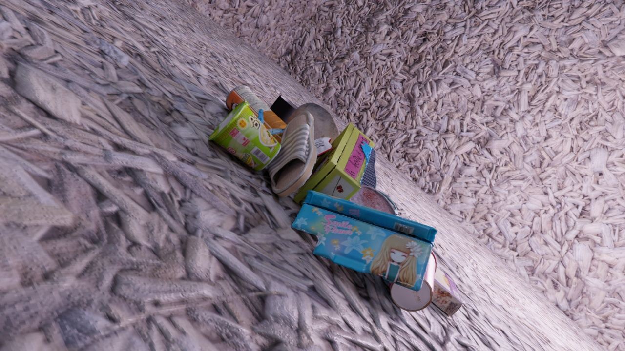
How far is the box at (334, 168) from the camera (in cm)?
93.0
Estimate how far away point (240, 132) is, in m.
0.787
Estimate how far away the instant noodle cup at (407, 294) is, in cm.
79.5
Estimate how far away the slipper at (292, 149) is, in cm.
88.6
